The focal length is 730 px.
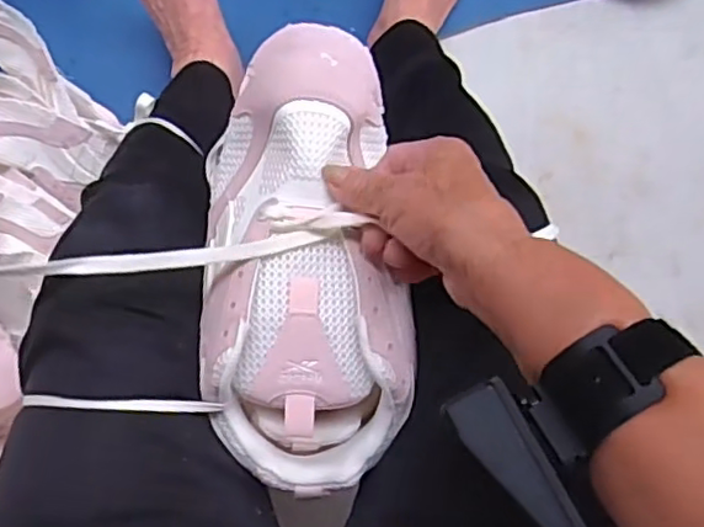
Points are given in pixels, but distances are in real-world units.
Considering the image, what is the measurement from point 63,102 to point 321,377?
15.48 inches

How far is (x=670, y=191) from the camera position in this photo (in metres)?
0.789

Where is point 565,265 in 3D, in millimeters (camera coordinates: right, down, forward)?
(91, 1, 311)

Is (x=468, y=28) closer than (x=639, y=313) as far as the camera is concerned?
No

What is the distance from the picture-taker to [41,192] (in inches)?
25.60

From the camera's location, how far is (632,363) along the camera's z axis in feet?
0.914

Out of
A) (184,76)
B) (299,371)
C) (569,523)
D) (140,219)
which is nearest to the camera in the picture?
(569,523)

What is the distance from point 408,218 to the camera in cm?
34.7

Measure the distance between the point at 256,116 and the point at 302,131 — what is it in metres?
0.036

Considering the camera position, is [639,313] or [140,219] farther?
[140,219]

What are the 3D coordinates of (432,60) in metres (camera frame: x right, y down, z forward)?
(0.077, -0.193, 0.698)

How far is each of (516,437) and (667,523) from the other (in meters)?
0.063

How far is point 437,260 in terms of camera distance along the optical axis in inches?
13.45

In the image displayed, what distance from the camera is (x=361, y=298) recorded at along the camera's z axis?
0.392 m

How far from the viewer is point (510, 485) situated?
0.299 meters

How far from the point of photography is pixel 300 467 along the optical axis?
1.313 ft

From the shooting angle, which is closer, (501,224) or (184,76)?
(501,224)

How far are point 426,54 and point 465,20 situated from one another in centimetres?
14.0

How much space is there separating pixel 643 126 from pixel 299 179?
21.65 inches

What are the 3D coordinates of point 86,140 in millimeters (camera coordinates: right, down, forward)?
(-226, -104, 625)

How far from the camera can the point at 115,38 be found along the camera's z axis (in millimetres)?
815

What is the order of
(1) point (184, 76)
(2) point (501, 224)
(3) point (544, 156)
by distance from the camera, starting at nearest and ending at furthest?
1. (2) point (501, 224)
2. (1) point (184, 76)
3. (3) point (544, 156)

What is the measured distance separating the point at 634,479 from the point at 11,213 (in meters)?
0.554
